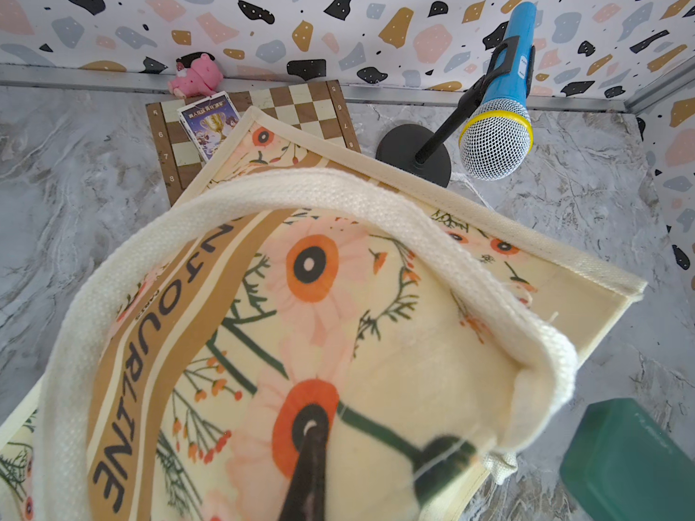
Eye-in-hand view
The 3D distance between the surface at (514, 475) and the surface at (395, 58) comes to 56cm.
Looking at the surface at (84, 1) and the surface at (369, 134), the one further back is the surface at (369, 134).
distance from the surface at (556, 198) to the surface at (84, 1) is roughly 67cm
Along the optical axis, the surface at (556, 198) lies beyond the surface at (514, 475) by 11cm.
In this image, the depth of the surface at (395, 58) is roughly 45cm.
